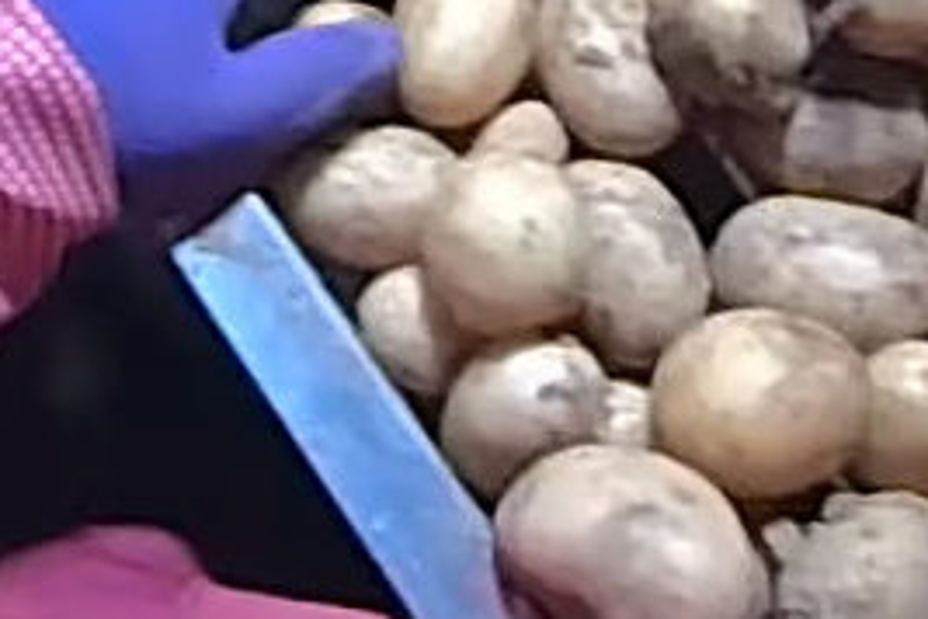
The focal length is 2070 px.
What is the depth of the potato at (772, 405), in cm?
49.8
